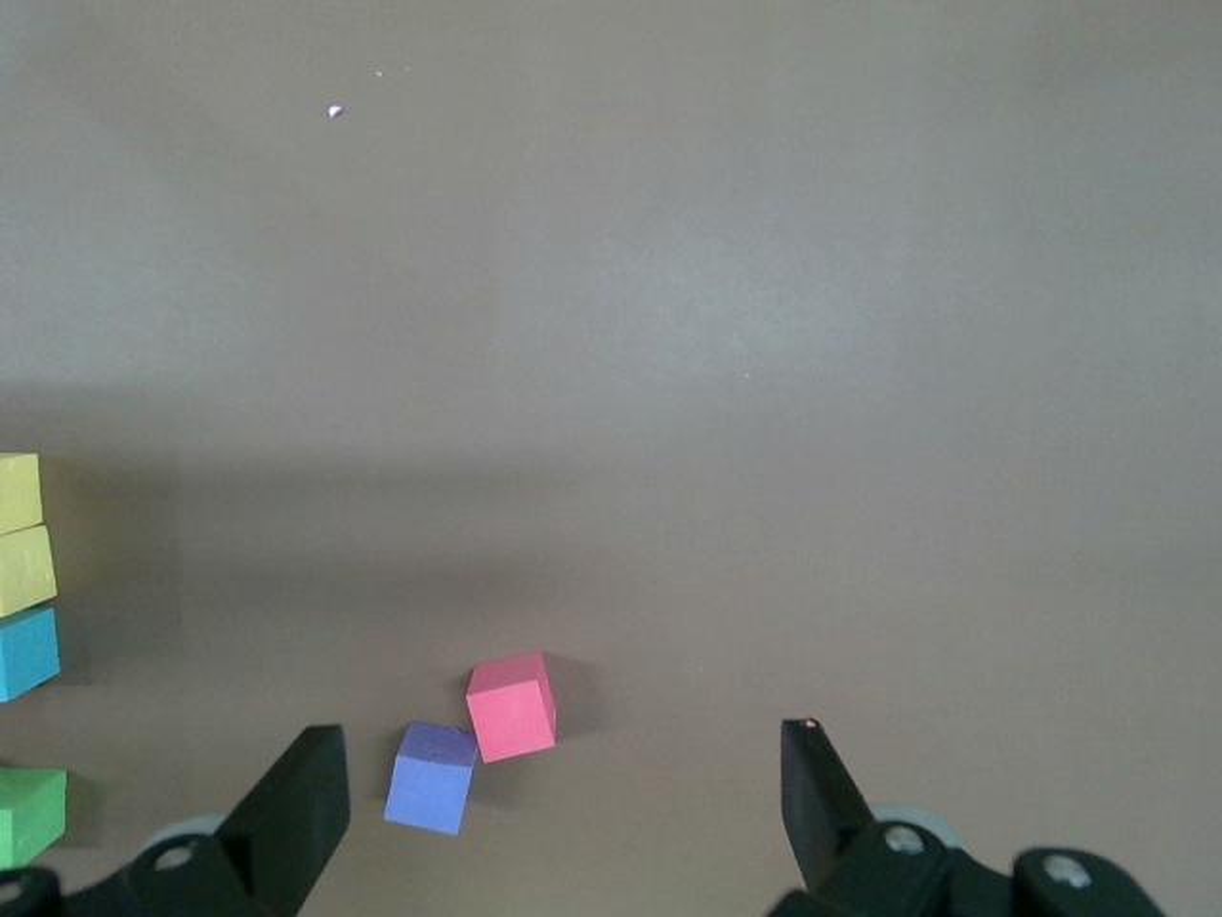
depth at the pink matte foam cube at (510,705) (mm)	589
depth at the blue block at (434,763) (mm)	597
breadth of the blue block at (434,763) (mm)	62
the pink matte foam cube at (510,705) physical width (mm)	65
the pink matte foam cube at (510,705) ↔ the blue block at (434,763) distance (mm)	81
